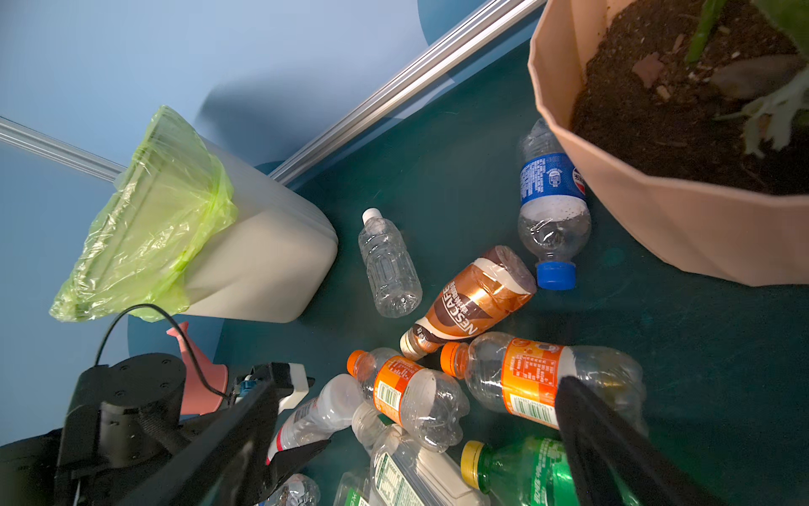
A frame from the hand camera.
In the camera view, does sliding the blue-labelled bottle at column 554, row 213 toward the white cap at column 372, row 213 mean moving it right or left?
Left
If the blue-labelled bottle at column 554, row 213 and the white cap at column 372, row 213 traded places in a tray, with the white cap at column 372, row 213 moving to where the blue-labelled bottle at column 554, row 213 is, which way in the image would the white cap at column 372, row 213 move, left or right?
Right
